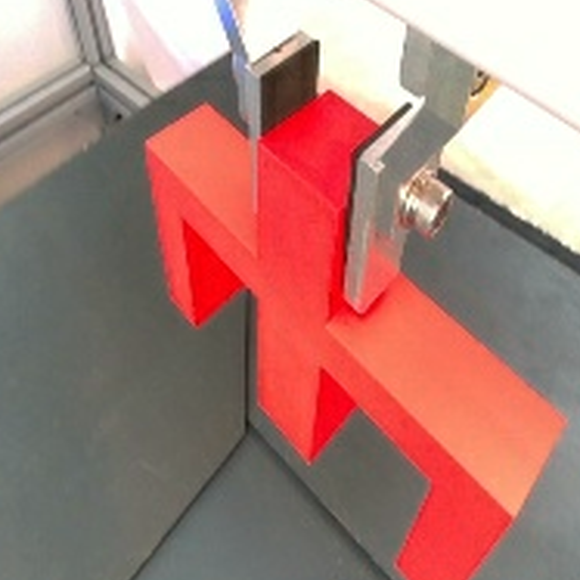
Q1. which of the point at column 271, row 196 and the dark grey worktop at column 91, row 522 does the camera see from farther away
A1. The dark grey worktop at column 91, row 522

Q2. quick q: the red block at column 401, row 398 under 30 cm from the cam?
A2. Yes

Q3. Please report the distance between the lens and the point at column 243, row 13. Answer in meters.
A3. 0.126 m

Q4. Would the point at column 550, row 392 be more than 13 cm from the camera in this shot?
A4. Yes

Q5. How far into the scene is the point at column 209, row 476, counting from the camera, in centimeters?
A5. 38.1 cm

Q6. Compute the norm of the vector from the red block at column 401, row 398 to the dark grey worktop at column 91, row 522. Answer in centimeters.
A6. 27.4 cm

